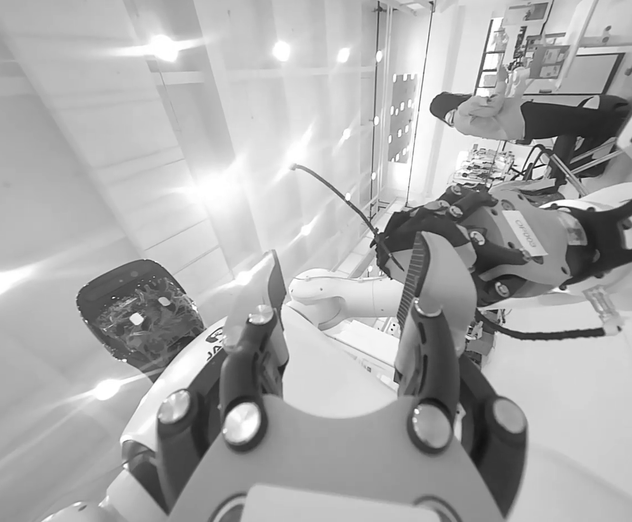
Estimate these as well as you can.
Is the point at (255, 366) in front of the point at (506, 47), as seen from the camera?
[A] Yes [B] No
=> [A] Yes
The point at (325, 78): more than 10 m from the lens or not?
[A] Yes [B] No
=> [B] No
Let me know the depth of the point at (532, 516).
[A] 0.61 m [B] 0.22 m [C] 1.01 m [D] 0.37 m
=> [B] 0.22 m
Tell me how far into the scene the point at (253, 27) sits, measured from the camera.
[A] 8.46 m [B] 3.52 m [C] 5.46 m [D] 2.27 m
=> [B] 3.52 m
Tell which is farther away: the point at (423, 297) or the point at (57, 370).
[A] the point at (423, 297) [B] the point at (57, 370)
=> [B] the point at (57, 370)
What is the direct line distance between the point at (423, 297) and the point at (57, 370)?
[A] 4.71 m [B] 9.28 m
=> [A] 4.71 m
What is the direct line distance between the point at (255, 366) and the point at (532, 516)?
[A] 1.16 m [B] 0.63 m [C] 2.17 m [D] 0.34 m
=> [D] 0.34 m
